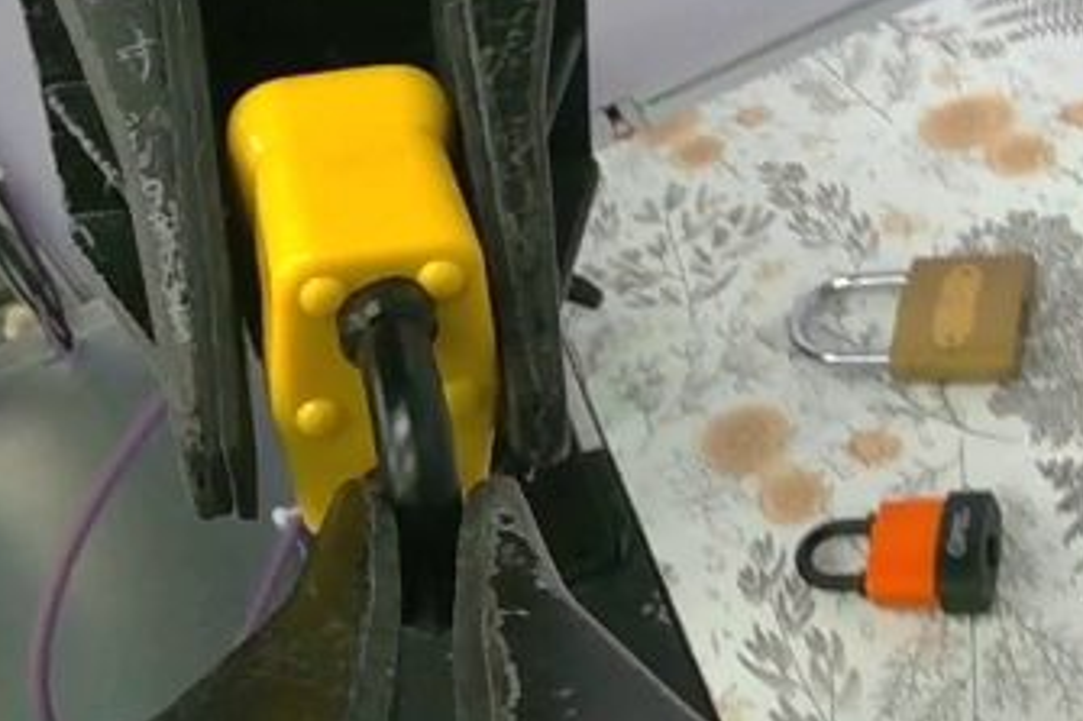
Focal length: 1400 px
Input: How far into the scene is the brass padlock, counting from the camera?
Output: Somewhere near 57.7 cm.
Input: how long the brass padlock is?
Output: Around 10.6 cm long.
